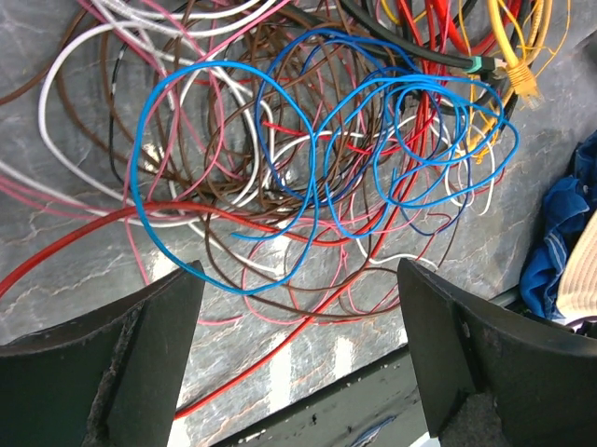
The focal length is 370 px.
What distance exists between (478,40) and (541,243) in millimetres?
287

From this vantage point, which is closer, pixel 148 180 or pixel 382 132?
pixel 148 180

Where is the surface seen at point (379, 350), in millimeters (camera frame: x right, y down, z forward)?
(63, 106, 306)

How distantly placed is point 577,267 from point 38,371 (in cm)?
54.5

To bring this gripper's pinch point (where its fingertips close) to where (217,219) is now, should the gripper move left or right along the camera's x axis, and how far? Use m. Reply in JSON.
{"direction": "left", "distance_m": 0.042}

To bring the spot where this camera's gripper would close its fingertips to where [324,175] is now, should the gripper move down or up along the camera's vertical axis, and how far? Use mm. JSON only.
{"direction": "up", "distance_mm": 45}

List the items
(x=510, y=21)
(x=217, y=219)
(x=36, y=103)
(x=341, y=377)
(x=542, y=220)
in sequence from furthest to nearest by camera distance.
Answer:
(x=542, y=220)
(x=510, y=21)
(x=341, y=377)
(x=217, y=219)
(x=36, y=103)

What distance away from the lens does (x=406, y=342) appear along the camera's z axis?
32.9 centimetres

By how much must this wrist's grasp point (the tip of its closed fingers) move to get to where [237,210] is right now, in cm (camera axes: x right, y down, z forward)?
(-3.2, -2.6, 3.5)

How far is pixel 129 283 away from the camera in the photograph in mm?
167

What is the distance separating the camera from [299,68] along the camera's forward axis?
18.4 cm

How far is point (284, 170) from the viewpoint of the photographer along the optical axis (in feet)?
0.665

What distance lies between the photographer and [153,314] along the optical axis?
101 millimetres

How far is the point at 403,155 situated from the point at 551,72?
10.33 inches

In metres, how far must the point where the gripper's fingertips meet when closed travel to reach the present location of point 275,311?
0.085

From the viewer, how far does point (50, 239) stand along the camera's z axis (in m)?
0.144

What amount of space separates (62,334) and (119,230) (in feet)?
0.298

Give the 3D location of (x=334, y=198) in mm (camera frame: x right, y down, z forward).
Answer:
(18, -15, 211)

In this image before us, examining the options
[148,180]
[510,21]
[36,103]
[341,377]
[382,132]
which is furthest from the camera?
[510,21]

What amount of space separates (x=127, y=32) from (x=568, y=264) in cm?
51.5

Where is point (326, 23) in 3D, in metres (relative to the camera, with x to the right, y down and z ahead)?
(0.010, -0.093, 0.168)

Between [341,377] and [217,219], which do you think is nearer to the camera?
[217,219]

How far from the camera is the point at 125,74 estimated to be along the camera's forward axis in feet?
0.482

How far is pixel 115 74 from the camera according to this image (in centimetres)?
14.1

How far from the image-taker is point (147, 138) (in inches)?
6.16

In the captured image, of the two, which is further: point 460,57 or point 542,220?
point 542,220

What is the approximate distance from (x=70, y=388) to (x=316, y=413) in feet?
0.786
